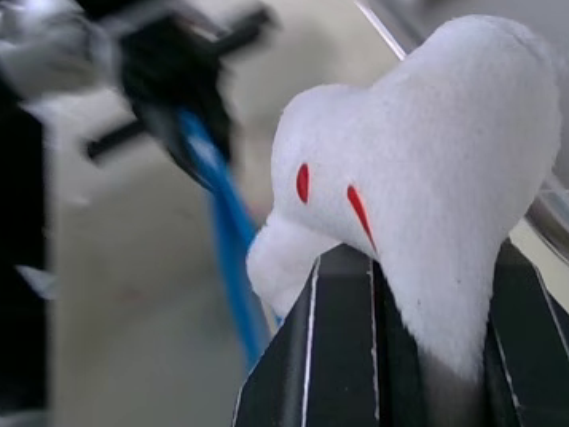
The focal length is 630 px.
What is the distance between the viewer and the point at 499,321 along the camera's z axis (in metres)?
0.06

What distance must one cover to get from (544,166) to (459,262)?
0.063 feet

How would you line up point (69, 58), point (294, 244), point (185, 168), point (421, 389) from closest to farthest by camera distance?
point (421, 389) < point (294, 244) < point (185, 168) < point (69, 58)

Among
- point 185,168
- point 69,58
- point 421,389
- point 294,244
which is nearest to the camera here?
point 421,389

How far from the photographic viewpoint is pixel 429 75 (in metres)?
0.07

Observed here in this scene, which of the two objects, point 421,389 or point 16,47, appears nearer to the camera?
point 421,389

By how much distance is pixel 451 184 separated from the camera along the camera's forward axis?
67 mm

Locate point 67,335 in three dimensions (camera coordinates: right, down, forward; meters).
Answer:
(-0.116, 0.066, 0.349)

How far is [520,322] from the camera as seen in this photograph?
61mm

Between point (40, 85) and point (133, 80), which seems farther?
point (40, 85)

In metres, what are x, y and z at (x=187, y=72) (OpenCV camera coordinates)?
(-0.046, -0.068, 0.309)

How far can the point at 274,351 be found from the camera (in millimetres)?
64

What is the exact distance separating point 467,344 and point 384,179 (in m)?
0.02

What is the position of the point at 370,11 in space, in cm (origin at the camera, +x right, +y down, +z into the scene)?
(5.6, -13.1, 40.2)

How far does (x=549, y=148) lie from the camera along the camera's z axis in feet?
0.24

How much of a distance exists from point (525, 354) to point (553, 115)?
33mm

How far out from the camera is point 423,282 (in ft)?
0.21

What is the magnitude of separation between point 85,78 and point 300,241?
0.33 metres

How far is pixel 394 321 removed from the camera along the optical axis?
6.5 cm

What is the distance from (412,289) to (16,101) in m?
0.39

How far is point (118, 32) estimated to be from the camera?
1.014 ft

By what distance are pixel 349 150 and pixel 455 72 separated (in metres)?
0.02
